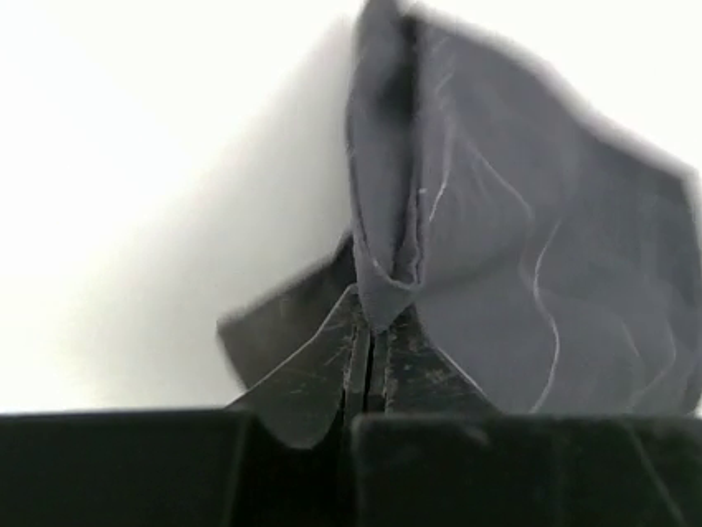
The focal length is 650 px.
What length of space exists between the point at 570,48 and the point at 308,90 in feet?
0.75

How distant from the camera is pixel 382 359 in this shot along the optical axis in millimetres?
102

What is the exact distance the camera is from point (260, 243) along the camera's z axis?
354 mm

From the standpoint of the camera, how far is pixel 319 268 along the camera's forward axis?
0.36 m

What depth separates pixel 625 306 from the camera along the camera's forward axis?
0.41 meters

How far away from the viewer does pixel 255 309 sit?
1.111ft

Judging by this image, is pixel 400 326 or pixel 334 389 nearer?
pixel 334 389

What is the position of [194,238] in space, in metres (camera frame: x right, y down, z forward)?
(-0.081, -0.013, 0.344)

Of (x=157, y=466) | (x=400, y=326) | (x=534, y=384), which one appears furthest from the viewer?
(x=534, y=384)

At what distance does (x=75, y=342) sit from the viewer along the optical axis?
30.9cm

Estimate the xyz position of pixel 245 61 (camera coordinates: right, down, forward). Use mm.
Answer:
(-64, -122, 392)

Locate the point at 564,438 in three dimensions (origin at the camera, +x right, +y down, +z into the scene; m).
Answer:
(0.011, 0.009, 0.034)

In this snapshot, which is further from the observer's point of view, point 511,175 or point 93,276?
point 511,175

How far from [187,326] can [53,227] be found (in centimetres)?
8.1

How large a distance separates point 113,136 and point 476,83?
22.2 centimetres

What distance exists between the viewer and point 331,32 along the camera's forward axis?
0.42 metres

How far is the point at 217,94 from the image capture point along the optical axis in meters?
0.38

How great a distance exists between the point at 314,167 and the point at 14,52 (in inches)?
6.67

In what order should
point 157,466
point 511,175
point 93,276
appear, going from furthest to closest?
1. point 511,175
2. point 93,276
3. point 157,466

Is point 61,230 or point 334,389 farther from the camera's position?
point 61,230

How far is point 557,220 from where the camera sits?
40.4 centimetres

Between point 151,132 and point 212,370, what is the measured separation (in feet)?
0.44

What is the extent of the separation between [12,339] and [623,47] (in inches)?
18.95
